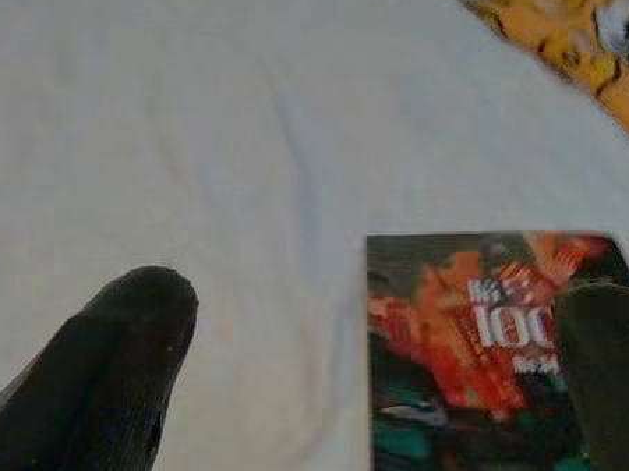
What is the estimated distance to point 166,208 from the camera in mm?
360

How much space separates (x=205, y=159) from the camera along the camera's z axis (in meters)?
0.408

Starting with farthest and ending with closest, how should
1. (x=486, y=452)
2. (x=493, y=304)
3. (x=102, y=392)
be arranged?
(x=493, y=304) > (x=486, y=452) > (x=102, y=392)

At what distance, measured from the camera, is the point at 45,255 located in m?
0.321

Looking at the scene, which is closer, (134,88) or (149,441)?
(149,441)

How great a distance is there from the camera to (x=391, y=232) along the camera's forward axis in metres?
0.343

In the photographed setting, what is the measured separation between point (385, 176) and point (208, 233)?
13.0 cm

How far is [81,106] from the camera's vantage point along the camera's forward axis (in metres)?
0.468

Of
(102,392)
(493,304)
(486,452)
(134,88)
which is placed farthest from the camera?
(134,88)

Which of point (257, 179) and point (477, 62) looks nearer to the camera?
point (257, 179)

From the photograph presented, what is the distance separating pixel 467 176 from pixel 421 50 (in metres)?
0.225

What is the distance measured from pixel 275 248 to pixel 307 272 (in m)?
0.028

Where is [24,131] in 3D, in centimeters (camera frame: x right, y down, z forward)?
(-21.8, -7.8, 43.5)

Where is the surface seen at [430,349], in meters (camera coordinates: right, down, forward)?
(0.054, 0.054, 0.263)

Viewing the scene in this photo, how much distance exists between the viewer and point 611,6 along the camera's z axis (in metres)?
0.616

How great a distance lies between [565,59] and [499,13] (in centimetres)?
13.8

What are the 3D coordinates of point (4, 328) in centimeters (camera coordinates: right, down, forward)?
(-15.0, 4.5, 27.7)

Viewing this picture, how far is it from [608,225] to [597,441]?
302mm

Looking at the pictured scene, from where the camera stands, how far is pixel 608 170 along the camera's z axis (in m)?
0.399

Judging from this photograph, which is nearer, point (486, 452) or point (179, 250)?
point (486, 452)

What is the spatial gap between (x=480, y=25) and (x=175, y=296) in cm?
61.3

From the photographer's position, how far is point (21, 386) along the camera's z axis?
0.066 metres

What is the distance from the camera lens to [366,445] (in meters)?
0.232
